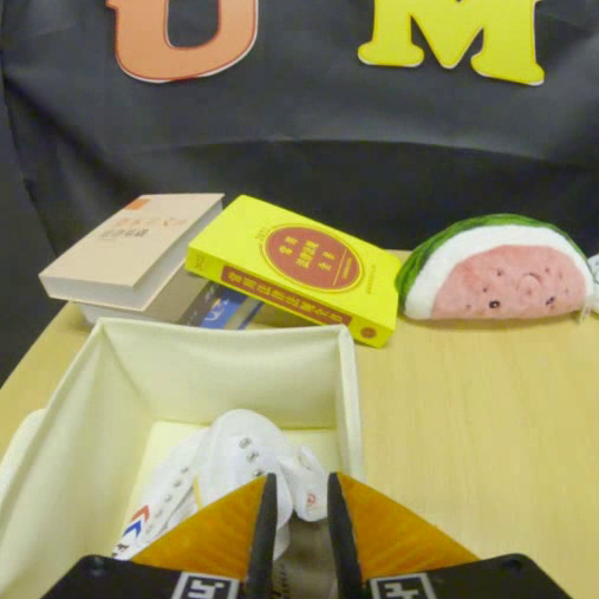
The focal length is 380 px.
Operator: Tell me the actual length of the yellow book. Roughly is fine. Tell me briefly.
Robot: Approximately 268 mm.
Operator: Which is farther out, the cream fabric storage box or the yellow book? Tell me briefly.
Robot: Farther: the yellow book
